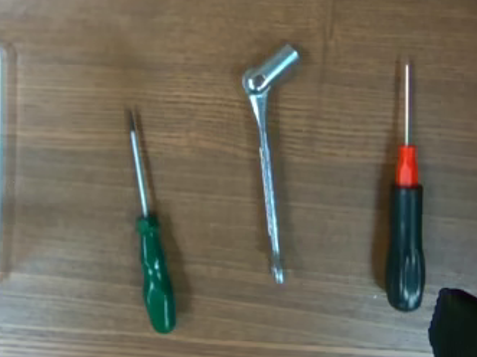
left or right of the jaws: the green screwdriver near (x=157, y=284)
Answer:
left
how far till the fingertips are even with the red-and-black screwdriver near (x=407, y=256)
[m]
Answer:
0.147m
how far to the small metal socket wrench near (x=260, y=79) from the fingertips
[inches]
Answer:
7.6in
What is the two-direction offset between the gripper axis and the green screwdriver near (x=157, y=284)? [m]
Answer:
left: 0.030m / down: 0.126m
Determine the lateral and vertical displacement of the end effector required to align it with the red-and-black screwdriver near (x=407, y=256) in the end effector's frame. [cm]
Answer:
right: 11.6cm / down: 10.4cm
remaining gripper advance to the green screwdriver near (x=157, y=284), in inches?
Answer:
5.8in
